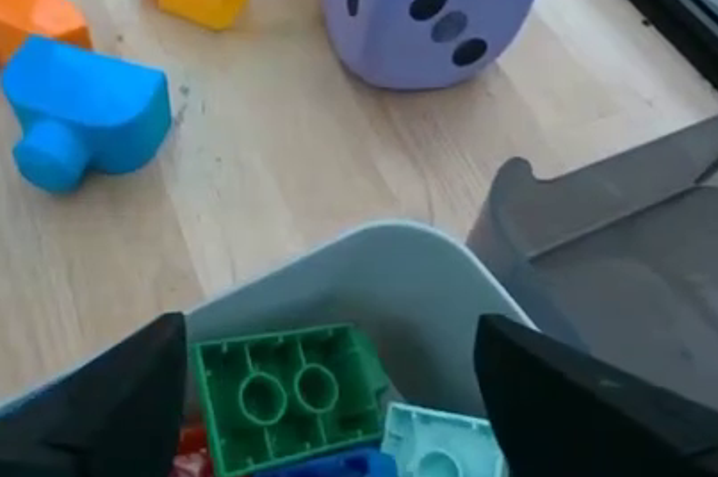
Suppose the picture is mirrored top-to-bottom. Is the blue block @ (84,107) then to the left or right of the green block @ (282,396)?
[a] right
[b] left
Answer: b
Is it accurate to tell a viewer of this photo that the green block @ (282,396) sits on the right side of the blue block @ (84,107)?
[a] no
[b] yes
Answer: b
